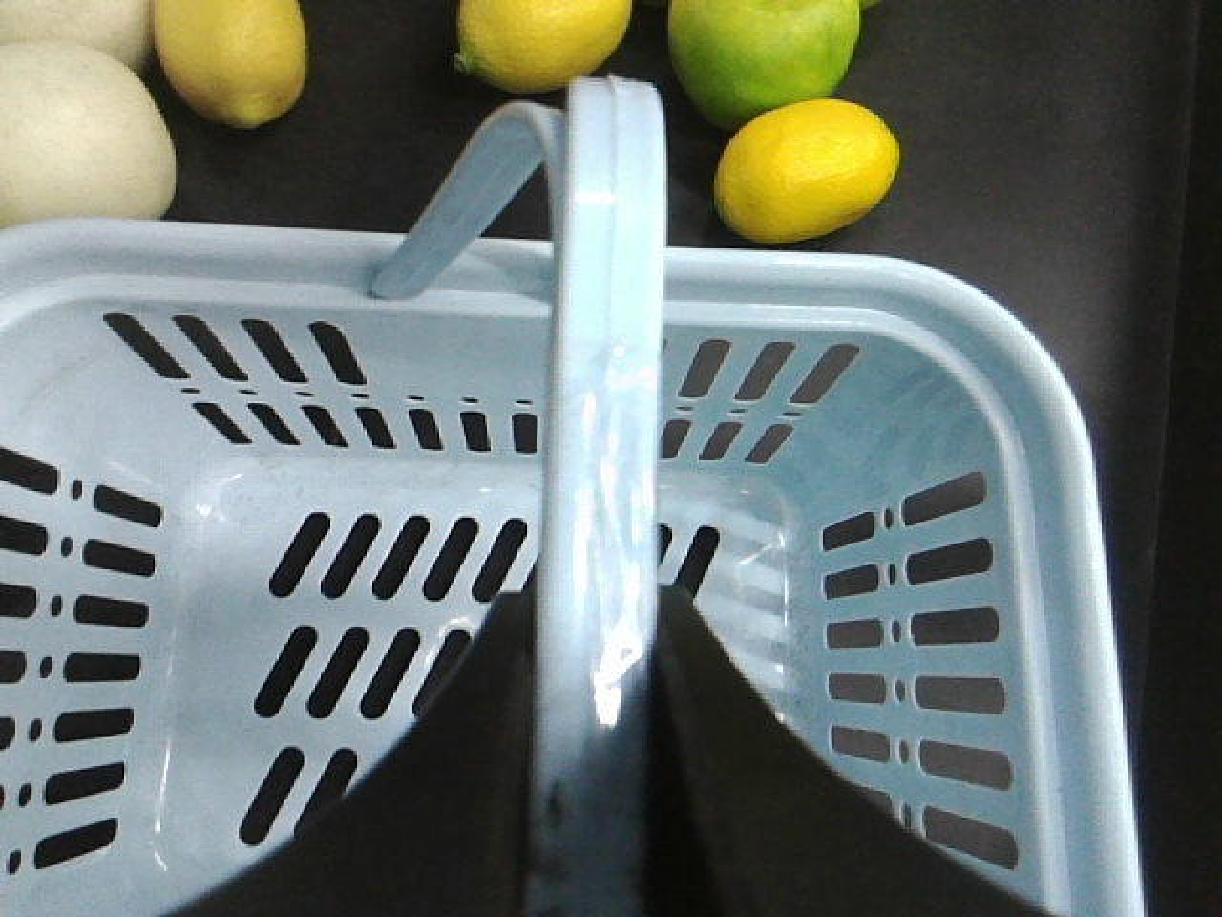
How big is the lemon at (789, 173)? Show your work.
Actual size ~ 7.8 cm
Endpoints: (714, 193), (897, 147)
Size in the image = sqrt((897 - 714)**2 + (193 - 147)**2) = 189 px
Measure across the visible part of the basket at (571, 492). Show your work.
Actual size ~ 8.3 cm
Endpoints: (571, 88), (571, 793)
Size in the image = 793 - 88 = 705 px
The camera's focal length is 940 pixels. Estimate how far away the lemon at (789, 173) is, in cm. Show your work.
Distance from the camera = focal length * actual size / size in the image = 940 * 7.8 / 189 = 38.8 cm
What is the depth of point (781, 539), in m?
0.345
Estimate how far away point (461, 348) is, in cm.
25.1
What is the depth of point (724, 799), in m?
0.075
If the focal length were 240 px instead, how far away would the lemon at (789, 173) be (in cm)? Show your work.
Distance from the camera = focal length * actual size / size in the image = 240 * 7.8 / 189 = 9.9 cm
